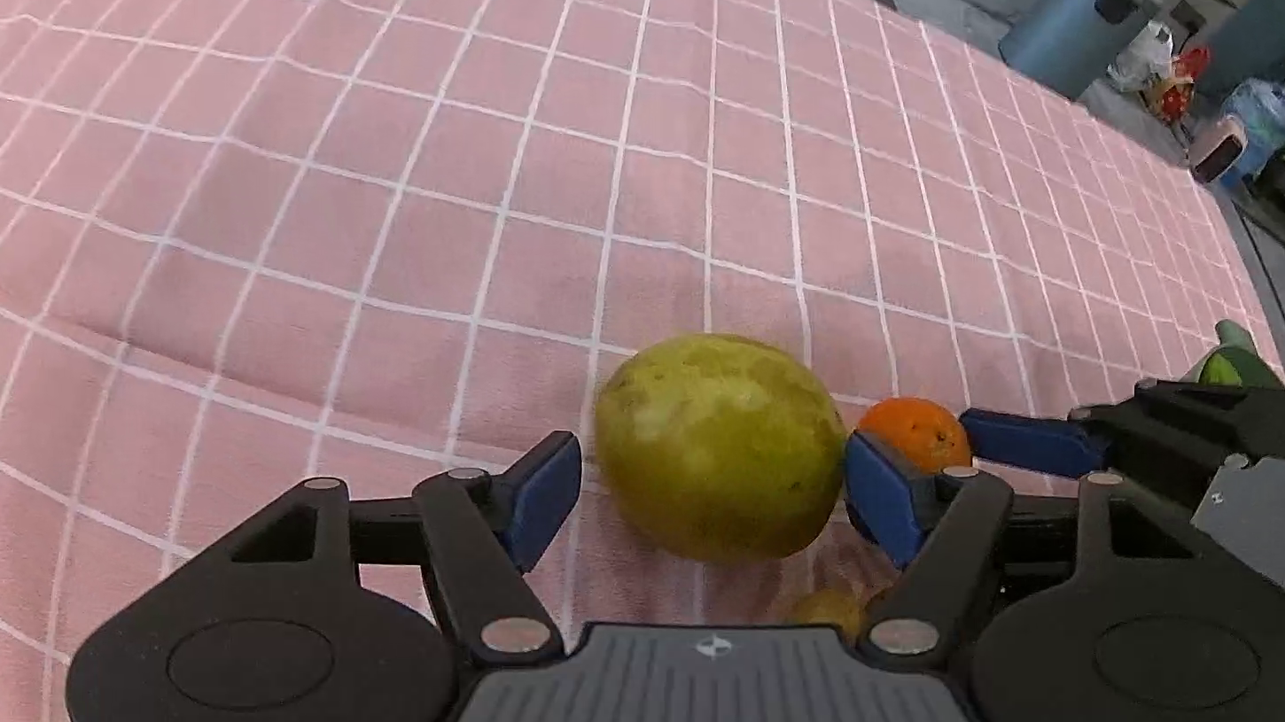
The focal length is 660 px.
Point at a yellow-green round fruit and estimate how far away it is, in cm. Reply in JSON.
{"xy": [720, 439], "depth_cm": 14.7}
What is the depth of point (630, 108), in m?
0.276
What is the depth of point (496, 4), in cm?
28.3
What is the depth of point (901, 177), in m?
0.324
